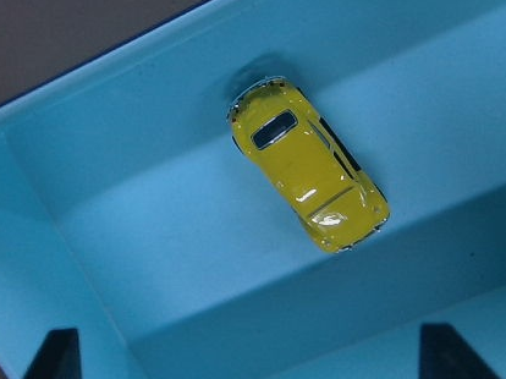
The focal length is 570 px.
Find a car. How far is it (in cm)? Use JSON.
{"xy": [281, 133], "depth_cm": 29.7}
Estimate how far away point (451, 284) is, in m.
0.345
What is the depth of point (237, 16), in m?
0.316
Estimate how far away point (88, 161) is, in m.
0.343
